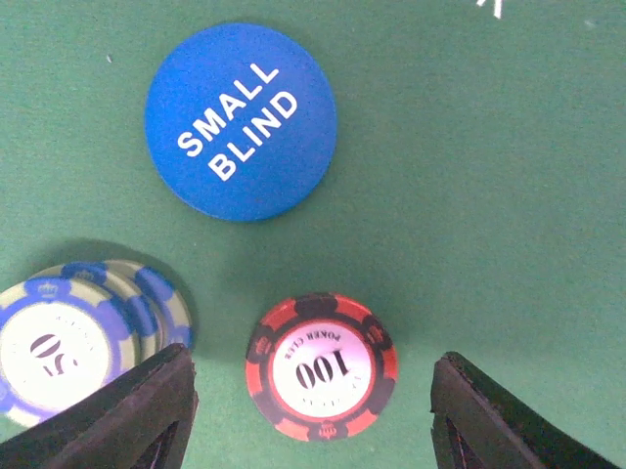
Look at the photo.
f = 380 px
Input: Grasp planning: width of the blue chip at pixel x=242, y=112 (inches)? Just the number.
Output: 1.9
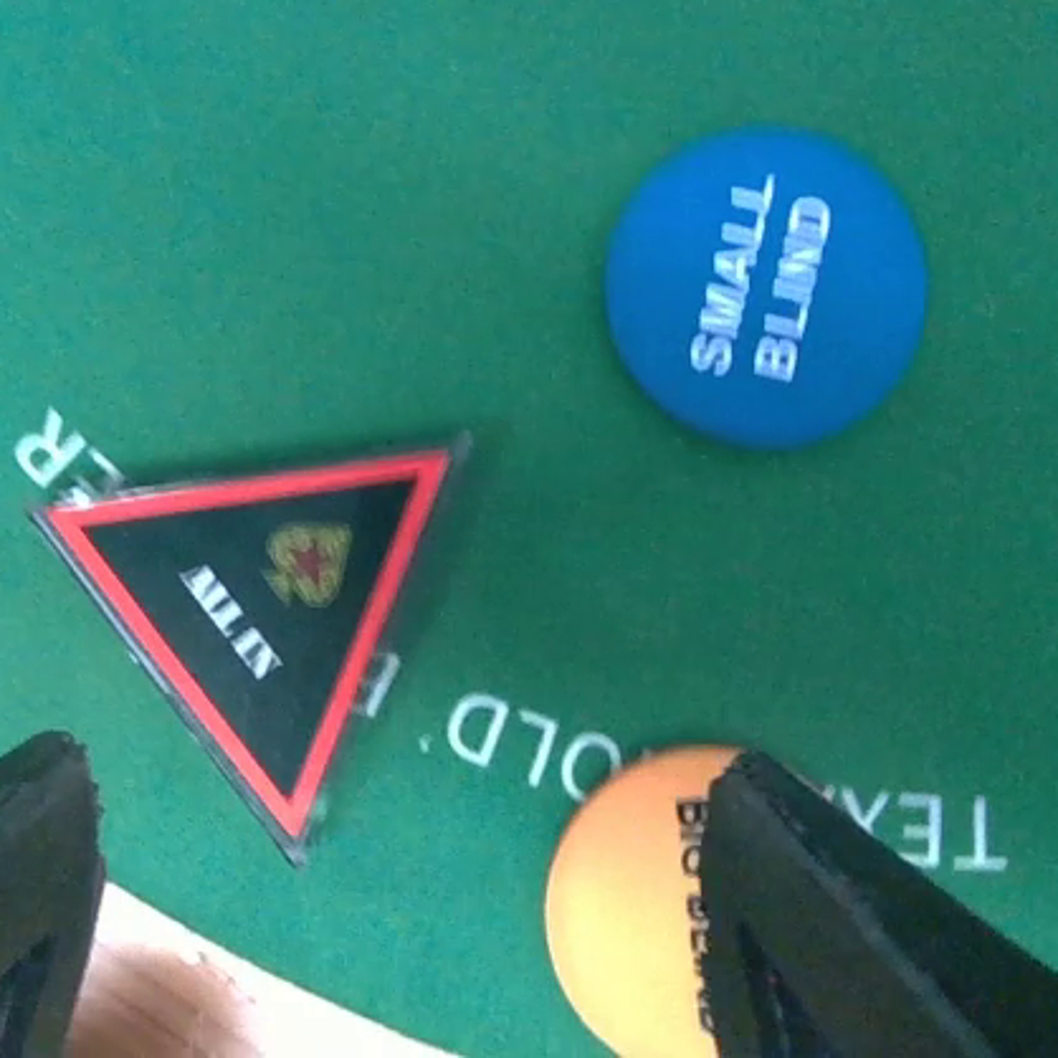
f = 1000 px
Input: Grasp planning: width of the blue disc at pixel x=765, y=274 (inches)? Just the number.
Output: 1.9
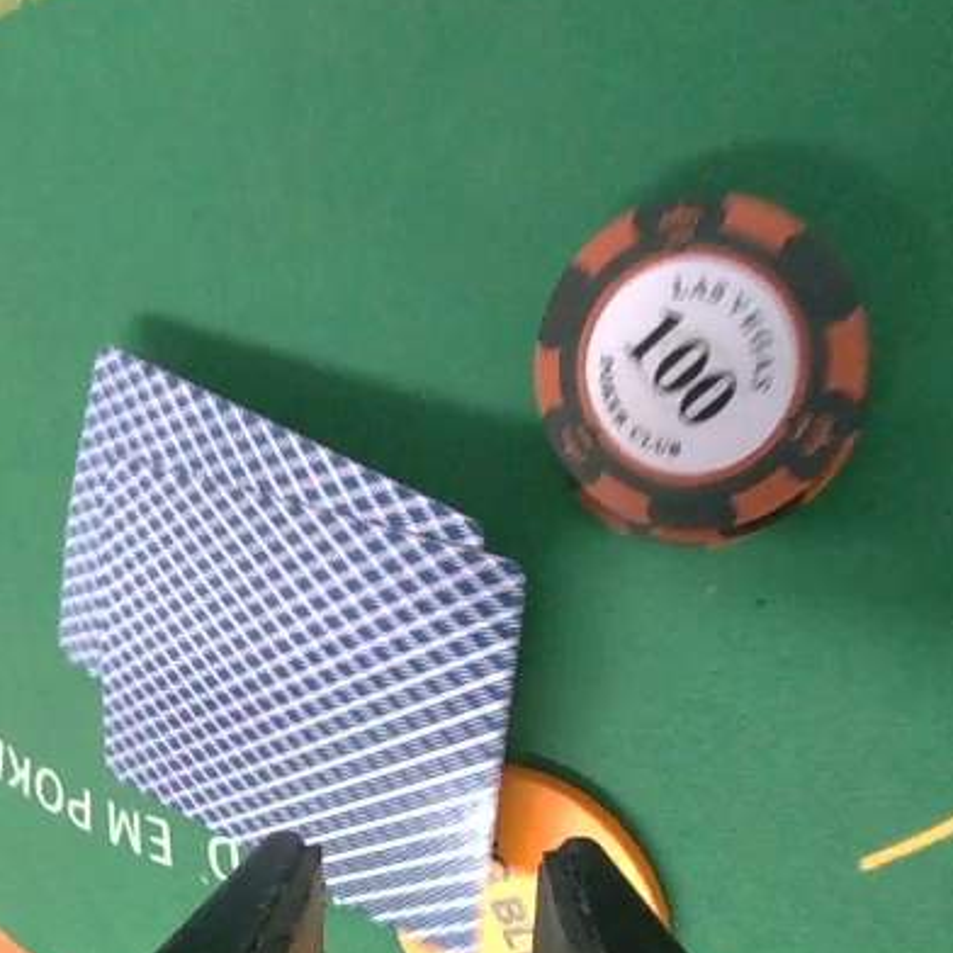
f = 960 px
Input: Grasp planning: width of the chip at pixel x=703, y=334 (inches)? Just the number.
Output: 1.5
